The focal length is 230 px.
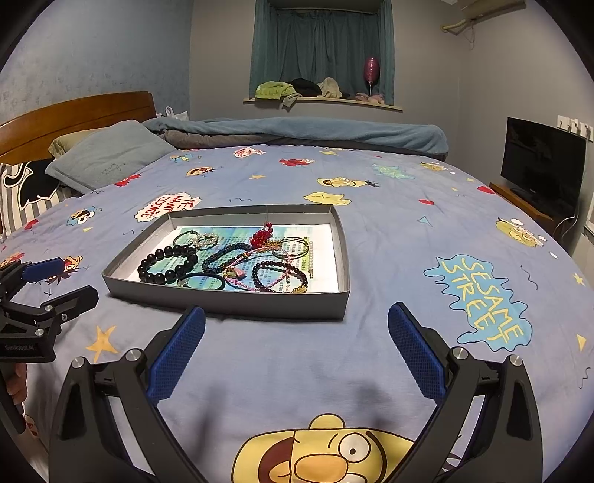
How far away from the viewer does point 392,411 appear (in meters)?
0.116

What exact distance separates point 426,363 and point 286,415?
10.8cm

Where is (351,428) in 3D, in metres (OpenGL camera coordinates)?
(0.039, -0.125, -0.113)

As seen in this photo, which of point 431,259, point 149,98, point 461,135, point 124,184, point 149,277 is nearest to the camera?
point 149,277

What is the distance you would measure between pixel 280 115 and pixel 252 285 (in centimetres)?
226.9

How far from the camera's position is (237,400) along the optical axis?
13.3 cm

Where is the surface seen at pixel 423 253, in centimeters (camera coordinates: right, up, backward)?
(18.1, -1.3, -28.3)

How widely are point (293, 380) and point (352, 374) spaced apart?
0.144 feet

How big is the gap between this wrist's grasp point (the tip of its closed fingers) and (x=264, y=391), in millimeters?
74

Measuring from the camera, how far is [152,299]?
0.210m

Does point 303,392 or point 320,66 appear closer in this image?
point 303,392

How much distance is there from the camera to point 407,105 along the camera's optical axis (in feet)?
5.883

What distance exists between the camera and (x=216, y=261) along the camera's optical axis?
0.292m

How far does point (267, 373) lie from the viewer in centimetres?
15.2

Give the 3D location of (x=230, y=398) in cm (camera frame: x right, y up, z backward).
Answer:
(-4.6, -11.2, -13.3)

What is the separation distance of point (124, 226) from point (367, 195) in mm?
536

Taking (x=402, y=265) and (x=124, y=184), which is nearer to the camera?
(x=402, y=265)

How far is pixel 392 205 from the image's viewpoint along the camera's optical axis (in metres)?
0.434

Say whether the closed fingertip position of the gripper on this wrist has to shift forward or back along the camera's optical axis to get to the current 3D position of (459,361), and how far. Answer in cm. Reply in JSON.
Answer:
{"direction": "back", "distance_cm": 7.2}

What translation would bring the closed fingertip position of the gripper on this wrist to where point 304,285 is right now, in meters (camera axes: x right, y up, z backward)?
(0.010, -0.007, -0.110)

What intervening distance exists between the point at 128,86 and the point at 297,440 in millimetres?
2115

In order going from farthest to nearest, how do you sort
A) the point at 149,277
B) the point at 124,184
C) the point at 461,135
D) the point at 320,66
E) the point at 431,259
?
the point at 320,66 → the point at 461,135 → the point at 124,184 → the point at 431,259 → the point at 149,277

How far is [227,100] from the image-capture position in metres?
2.009

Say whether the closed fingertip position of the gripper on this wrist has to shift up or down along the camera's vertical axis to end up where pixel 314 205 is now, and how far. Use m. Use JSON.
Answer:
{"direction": "up", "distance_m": 0.095}

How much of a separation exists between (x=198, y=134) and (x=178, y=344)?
135.3cm

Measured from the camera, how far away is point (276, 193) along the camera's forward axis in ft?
1.654

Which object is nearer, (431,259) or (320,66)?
(431,259)
